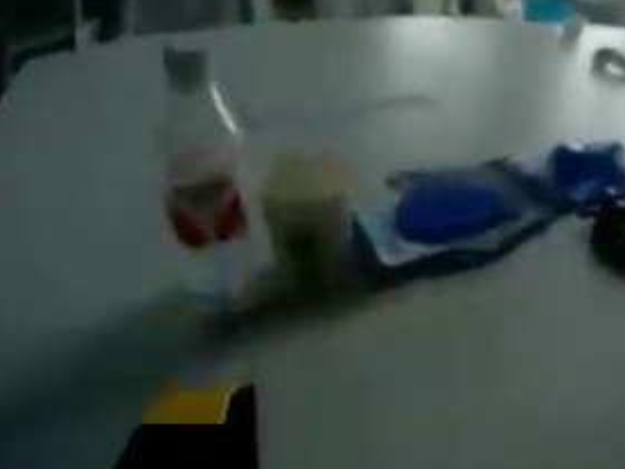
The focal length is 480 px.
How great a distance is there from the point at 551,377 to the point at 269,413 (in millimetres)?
179

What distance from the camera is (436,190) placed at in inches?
17.44

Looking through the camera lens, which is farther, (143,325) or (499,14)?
(499,14)

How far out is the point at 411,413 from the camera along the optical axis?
267mm

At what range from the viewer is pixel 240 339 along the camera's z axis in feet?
1.056

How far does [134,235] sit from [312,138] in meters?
0.253

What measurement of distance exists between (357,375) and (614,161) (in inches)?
15.94

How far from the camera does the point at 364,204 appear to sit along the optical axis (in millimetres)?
425

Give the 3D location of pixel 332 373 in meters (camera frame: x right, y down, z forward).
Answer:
(0.008, 0.086, 0.296)

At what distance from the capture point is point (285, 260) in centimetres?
34.7

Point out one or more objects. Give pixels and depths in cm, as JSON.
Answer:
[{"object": "bag", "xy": [452, 215], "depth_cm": 40.7}]

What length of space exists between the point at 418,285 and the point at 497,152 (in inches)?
10.50

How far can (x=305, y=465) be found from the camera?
24.4 cm

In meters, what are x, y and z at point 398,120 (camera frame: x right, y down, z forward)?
(0.111, -0.150, 0.616)

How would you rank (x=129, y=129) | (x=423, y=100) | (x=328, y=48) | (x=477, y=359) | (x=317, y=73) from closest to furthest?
1. (x=477, y=359)
2. (x=129, y=129)
3. (x=423, y=100)
4. (x=317, y=73)
5. (x=328, y=48)

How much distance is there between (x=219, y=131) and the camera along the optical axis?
0.275 m

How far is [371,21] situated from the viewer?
3.804 ft

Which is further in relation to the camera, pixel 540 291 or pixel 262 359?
pixel 540 291
